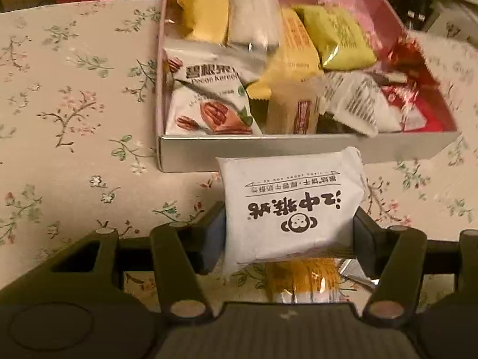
check: width of the white packet near [294, 209] < 31 millimeters?
=> No
Could you estimate how far the floral cloth is from the camera?
=> 211 millimeters
I need the actual distance from the white packet near [294, 209] to the floral cloth near [49, 118], not the on-screen one.
=> 203 millimeters
Which is further off, the white packet near [294, 209] or the orange packet near [303, 281]?
=> The orange packet
